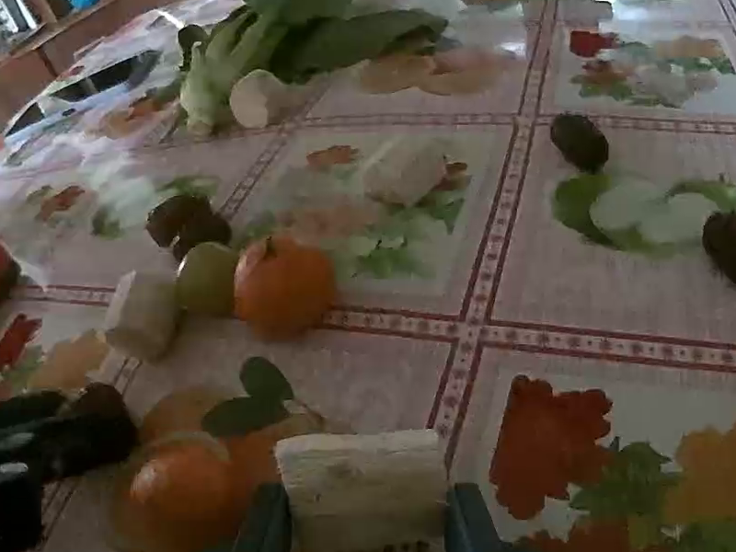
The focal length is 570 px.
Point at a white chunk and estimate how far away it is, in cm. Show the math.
Pixel: (143, 306)
Edge pixels: (132, 355), (153, 272)
Apparent span = √((153 − 132)² + (355 − 272)²) = 86 px
Actual span ≈ 3.1 cm
Distance = focal length × actual span ÷ apparent span = 570 × 3.1 ÷ 86 = 20.5 cm
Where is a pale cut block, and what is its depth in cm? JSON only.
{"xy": [357, 488], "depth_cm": 11.6}
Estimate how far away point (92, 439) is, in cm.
15.7
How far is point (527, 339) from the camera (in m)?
0.161
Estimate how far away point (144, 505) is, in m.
0.161
